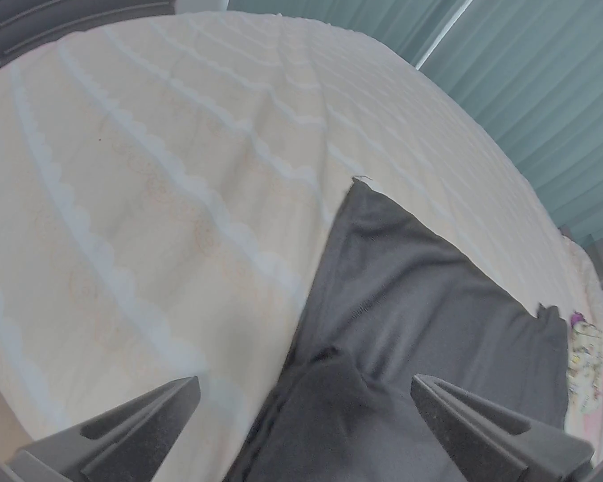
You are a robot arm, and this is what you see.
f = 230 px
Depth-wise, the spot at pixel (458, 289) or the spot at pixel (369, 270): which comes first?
The spot at pixel (369, 270), it seems.
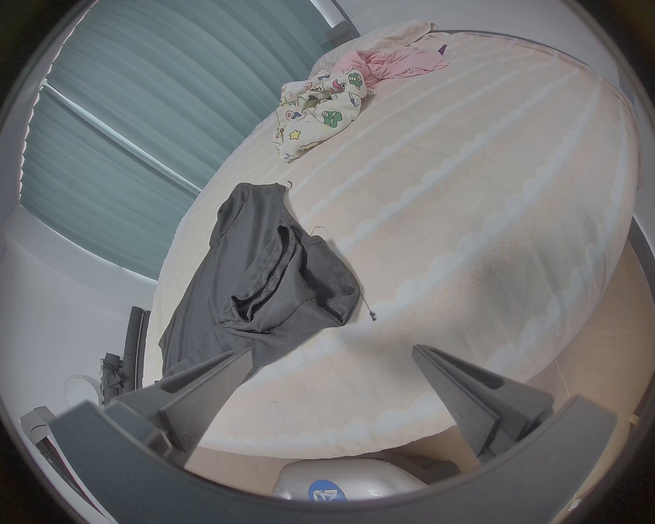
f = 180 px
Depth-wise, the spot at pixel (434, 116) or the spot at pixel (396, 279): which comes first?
The spot at pixel (396, 279), it seems.
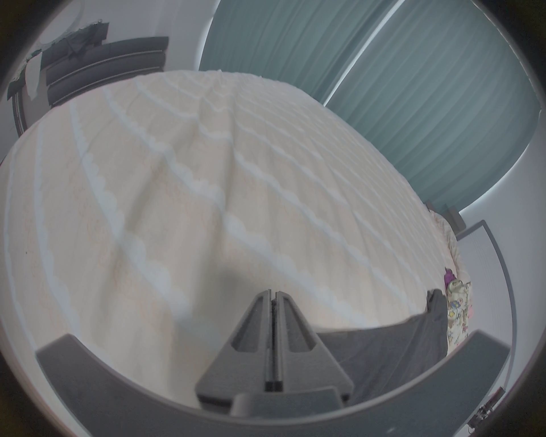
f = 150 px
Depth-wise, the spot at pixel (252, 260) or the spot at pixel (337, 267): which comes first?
The spot at pixel (252, 260), it seems.
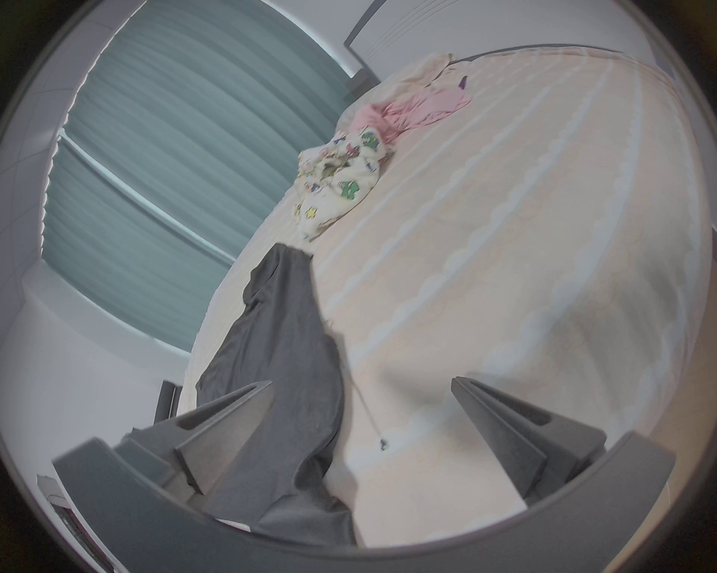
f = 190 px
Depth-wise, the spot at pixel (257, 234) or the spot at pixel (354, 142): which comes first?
The spot at pixel (354, 142), it seems.
